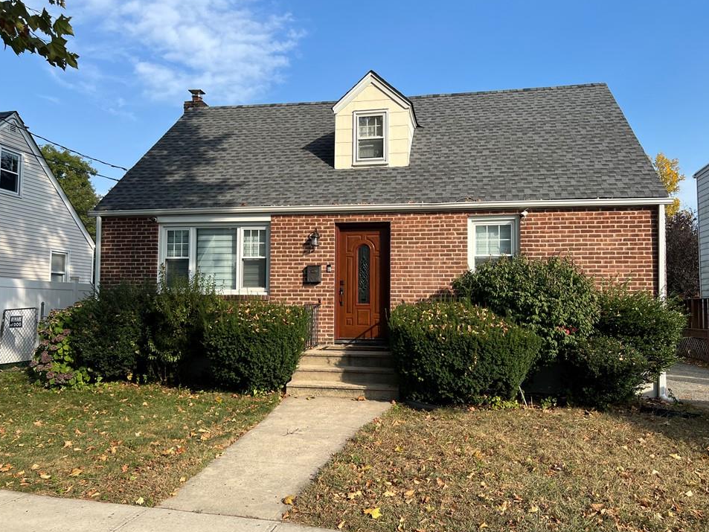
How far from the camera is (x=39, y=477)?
5027 mm

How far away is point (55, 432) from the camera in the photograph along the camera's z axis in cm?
646

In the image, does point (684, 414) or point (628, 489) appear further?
point (684, 414)

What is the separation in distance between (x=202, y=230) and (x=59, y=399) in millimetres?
4020

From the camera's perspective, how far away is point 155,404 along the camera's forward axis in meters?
7.90

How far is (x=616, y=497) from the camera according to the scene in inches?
177

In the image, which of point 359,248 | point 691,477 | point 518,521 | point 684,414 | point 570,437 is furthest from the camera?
point 359,248

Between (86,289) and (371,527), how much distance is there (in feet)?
39.1

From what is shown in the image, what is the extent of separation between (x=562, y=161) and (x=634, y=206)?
1634 mm

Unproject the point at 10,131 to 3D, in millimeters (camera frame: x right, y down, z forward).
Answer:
(-10752, -4215, 17234)

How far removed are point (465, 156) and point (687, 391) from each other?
5.74m

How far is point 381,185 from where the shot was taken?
10.4 m

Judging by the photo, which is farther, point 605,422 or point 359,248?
point 359,248

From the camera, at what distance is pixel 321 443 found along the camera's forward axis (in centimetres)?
609

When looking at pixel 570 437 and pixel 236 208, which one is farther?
pixel 236 208

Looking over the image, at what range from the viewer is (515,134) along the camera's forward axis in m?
11.3

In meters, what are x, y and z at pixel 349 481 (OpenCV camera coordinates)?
(-0.05, 1.91, 4.87)

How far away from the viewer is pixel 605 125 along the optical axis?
11.1 metres

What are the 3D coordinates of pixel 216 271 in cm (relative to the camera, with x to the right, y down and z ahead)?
(-270, 11, 1072)

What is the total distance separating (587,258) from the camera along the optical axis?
921 cm

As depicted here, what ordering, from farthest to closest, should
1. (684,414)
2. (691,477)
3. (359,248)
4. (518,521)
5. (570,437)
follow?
1. (359,248)
2. (684,414)
3. (570,437)
4. (691,477)
5. (518,521)

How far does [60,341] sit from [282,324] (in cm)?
384

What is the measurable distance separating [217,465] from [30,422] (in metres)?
3.07
